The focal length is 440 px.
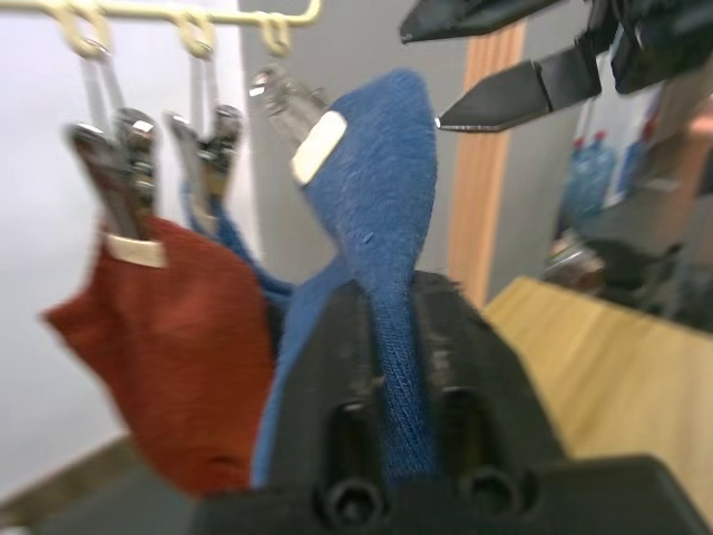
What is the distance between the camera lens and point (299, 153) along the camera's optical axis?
13.4cm

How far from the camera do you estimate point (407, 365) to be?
0.08 m

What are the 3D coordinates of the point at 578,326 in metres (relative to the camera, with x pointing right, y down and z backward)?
(0.251, 0.072, -0.511)

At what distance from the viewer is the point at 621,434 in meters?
0.38

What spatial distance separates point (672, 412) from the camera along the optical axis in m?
0.41

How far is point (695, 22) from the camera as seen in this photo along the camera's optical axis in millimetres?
132

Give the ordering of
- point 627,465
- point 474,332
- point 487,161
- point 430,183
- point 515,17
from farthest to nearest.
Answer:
point 487,161 → point 515,17 → point 430,183 → point 474,332 → point 627,465

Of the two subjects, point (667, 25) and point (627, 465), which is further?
point (667, 25)

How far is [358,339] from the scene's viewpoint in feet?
0.25

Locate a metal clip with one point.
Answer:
(284, 100)

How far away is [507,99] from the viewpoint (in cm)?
18.2

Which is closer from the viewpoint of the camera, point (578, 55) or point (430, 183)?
point (430, 183)

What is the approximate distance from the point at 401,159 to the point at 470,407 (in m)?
0.06

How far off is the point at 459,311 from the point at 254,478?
0.154ft

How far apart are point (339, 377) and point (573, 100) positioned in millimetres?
163

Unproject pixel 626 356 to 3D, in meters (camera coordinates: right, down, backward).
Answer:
(0.282, 0.099, -0.470)

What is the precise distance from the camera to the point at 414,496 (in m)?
0.05

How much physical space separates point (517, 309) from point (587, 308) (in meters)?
0.09
